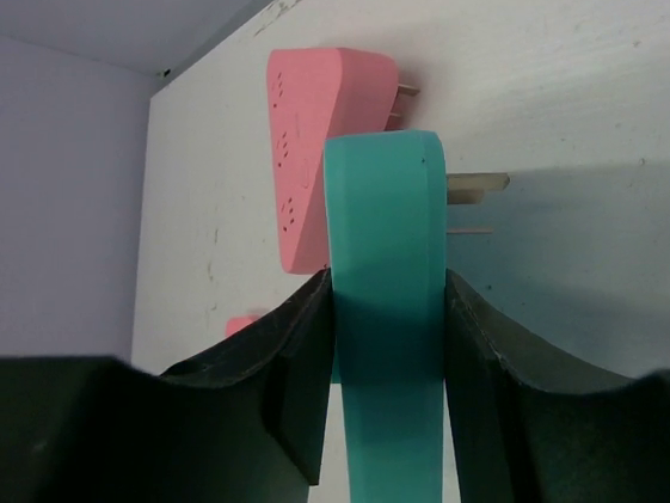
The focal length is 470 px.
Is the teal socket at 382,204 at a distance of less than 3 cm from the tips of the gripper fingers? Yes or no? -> no
